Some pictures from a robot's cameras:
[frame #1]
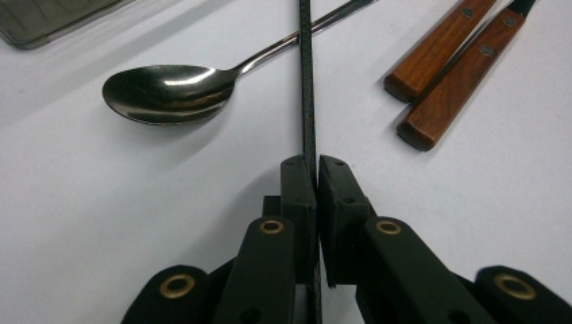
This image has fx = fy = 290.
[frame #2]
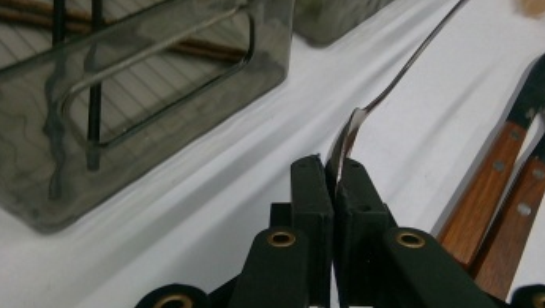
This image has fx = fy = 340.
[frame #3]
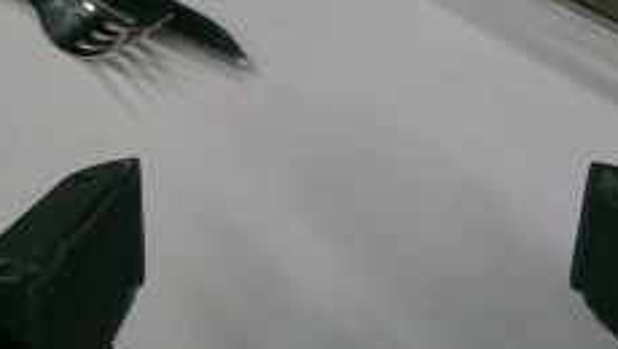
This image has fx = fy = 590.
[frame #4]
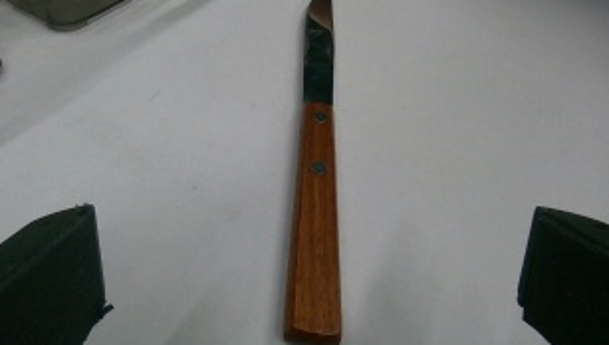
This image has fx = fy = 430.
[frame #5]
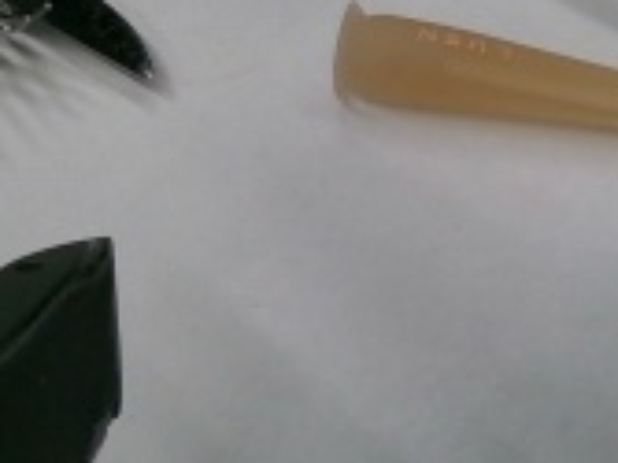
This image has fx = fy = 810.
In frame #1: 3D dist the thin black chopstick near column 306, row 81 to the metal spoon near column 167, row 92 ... 5.9 cm.
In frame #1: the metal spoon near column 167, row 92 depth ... 10.8 cm.
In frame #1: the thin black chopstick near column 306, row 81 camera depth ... 13.1 cm.
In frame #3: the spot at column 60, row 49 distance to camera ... 20.4 cm.
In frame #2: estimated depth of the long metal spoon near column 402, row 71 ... 21.8 cm.
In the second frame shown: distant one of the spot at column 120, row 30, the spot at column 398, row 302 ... The spot at column 120, row 30.
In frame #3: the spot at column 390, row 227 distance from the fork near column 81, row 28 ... 13.2 cm.
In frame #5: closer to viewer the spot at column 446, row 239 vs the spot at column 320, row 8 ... The spot at column 446, row 239.
